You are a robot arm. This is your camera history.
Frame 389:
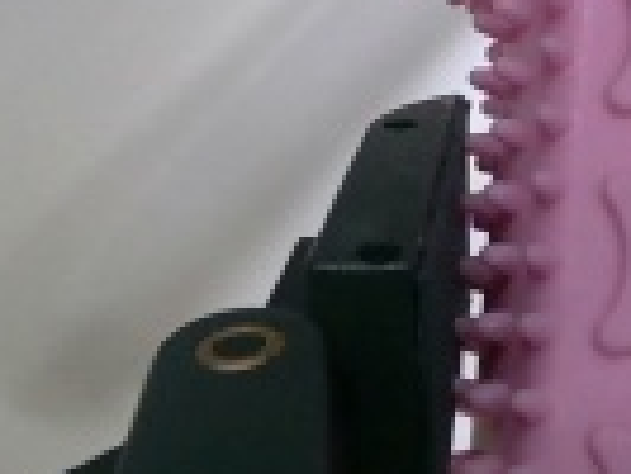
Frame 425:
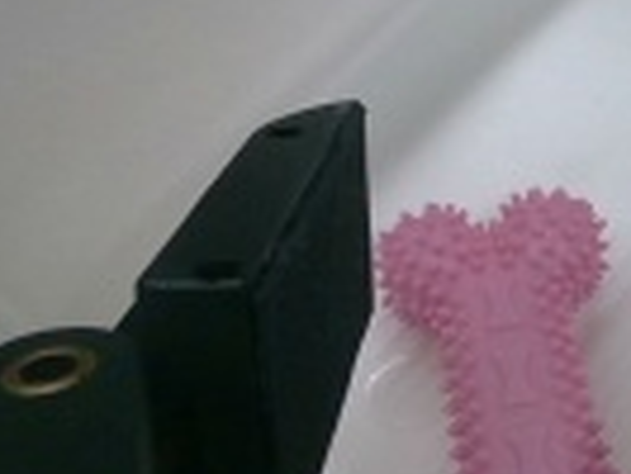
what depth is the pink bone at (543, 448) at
~20.9 centimetres.
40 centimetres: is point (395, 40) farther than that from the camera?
No.
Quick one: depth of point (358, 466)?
~26.3 centimetres.
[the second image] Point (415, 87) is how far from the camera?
~29.8 centimetres.
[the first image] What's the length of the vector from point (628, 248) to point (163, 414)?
~3.6 centimetres.
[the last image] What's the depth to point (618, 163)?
~28.2 centimetres.
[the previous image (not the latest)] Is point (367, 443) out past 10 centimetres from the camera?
No.
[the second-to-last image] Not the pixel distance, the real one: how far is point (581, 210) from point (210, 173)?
~17.6 centimetres.
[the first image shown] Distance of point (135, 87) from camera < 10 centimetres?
No.
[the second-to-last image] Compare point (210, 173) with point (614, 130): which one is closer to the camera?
Point (614, 130).
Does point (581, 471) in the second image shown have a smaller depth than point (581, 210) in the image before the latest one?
No.
